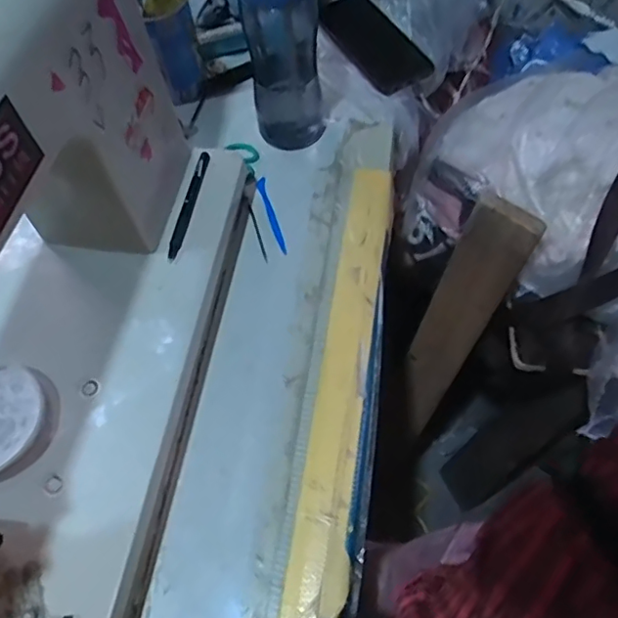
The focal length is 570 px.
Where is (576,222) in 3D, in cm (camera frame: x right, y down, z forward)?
(30.7, -9.9, 65.6)

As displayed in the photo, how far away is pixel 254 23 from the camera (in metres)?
0.53

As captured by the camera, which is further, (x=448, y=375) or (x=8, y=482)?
(x=448, y=375)

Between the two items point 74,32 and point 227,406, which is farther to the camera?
point 227,406

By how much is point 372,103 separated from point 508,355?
343 millimetres

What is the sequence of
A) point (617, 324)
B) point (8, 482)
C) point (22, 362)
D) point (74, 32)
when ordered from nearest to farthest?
1. point (74, 32)
2. point (8, 482)
3. point (22, 362)
4. point (617, 324)

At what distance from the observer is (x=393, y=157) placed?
2.138 feet

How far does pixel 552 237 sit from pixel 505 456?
1.394 feet

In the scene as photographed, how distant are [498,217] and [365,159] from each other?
15.6 cm

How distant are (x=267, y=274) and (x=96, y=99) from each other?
22.5cm

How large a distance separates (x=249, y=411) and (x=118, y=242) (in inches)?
7.33

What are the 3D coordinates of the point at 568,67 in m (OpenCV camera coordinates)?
(0.342, -0.318, 0.753)

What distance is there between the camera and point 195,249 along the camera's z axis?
0.51 m

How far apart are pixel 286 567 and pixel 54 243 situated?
337 millimetres

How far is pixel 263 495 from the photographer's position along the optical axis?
0.45 m

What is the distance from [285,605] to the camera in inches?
16.28

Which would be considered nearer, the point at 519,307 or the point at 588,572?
the point at 588,572

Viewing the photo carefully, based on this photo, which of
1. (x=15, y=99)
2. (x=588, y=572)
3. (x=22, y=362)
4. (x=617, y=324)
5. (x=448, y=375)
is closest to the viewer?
(x=588, y=572)

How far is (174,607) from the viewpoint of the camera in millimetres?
418

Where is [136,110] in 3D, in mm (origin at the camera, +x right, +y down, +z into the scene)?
(-135, -155, 447)

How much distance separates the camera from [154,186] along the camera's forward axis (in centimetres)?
49.5

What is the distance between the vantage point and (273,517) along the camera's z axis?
44.3cm

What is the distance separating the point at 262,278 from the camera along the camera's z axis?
554 mm
